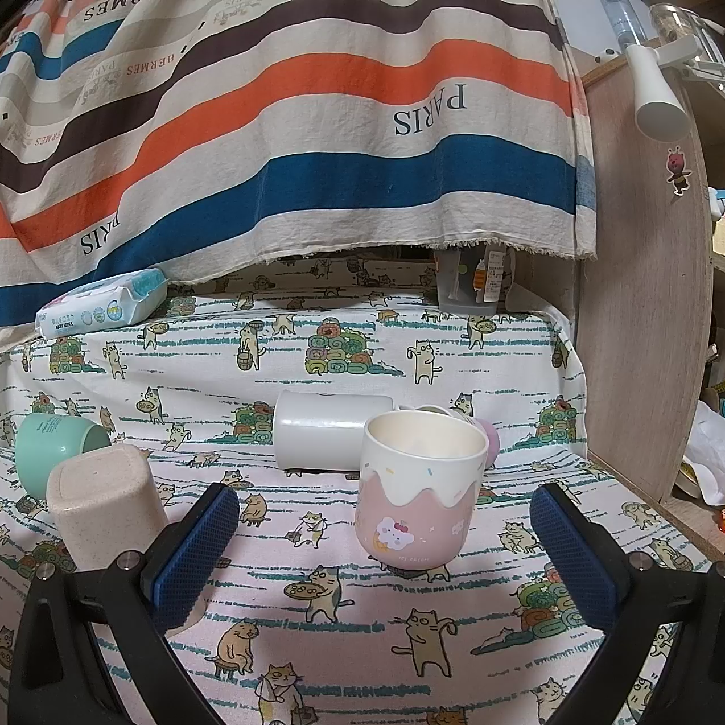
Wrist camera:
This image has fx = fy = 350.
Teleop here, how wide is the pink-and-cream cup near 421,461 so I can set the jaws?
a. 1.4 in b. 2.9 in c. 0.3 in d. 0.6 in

b.

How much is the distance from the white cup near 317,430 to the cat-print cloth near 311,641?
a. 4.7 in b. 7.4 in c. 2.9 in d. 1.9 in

b.

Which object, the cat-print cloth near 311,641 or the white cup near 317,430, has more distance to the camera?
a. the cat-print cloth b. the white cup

b.

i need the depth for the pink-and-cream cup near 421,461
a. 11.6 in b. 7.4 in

b.

